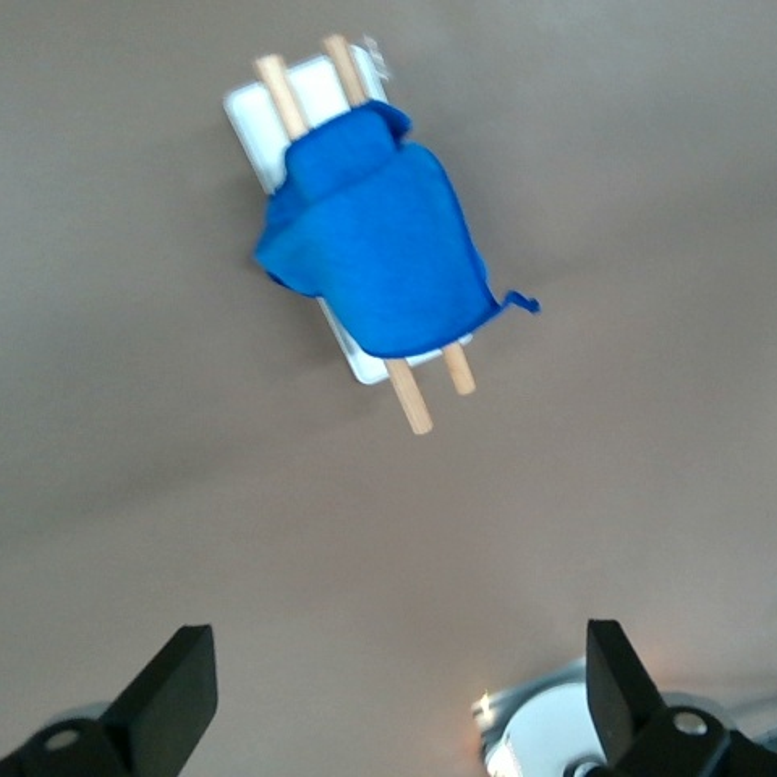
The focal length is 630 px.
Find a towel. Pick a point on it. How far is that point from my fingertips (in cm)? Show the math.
Where the fingertips would meet: at (404, 632), depth ≈ 16.4 cm
Towel: at (368, 235), depth ≈ 35.8 cm
Ahead = object depth − fingertip depth = 35.8 − 16.4 = 19.4 cm
Right of the fingertips ≈ -3.3 cm
Down from the fingertips ≈ -15.3 cm
Straight-line distance = √(ahead² + right² + down²) = √(19.4² + (-3.3)² + (-15.3)²) = 24.9 cm
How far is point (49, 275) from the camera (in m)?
0.453
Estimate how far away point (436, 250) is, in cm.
39.2
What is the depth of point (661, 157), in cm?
52.6
